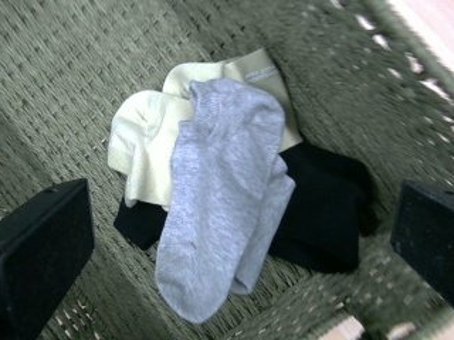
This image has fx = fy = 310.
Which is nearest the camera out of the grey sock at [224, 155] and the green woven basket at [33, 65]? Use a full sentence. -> In this photo, of the grey sock at [224, 155] and the green woven basket at [33, 65], the one closer to the camera is the grey sock.
